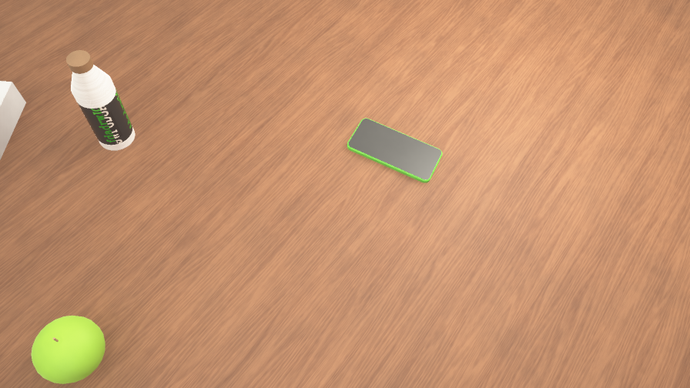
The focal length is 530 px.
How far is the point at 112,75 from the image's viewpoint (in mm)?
905

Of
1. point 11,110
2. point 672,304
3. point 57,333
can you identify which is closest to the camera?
point 57,333

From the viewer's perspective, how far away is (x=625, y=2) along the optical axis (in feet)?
3.611

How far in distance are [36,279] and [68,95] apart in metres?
0.326

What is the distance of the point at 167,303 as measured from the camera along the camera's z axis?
2.329ft

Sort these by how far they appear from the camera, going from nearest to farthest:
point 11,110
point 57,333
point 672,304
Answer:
point 57,333 < point 672,304 < point 11,110

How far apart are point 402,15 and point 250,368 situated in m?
0.713

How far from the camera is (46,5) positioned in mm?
981

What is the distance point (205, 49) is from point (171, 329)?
50.8cm

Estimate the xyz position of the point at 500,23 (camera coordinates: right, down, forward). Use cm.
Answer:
(30.7, -33.6, 104.1)

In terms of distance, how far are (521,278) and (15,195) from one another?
2.458 ft

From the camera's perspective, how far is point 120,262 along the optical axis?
73.5cm

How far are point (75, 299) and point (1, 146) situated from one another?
0.943 feet

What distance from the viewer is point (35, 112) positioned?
856mm

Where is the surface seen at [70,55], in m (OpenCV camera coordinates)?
(-0.363, -0.184, 0.698)

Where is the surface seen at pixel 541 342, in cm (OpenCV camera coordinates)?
(26.7, 20.1, 71.8)

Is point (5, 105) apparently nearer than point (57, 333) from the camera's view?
No

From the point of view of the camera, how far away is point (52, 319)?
0.689 metres

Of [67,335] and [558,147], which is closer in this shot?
[67,335]

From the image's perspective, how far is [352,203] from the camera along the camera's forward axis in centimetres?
80.9

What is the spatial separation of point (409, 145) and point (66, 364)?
0.566m

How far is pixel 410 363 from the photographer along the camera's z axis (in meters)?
0.691
